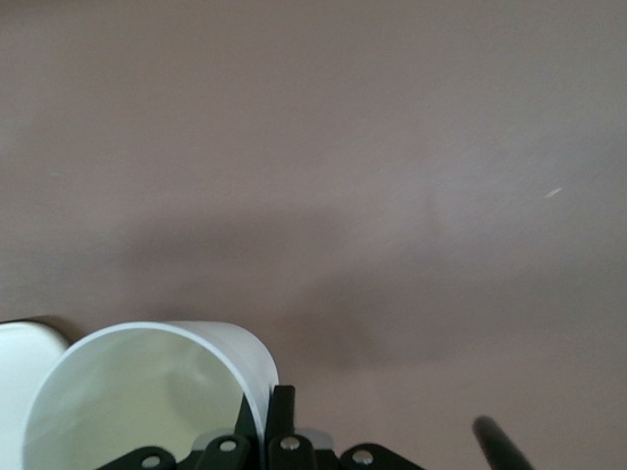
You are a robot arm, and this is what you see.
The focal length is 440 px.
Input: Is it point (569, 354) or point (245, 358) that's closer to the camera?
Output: Point (245, 358)
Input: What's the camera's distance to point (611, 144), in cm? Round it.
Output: 28 cm
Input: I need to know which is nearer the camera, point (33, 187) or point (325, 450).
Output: Point (325, 450)
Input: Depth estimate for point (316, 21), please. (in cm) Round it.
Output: 28 cm
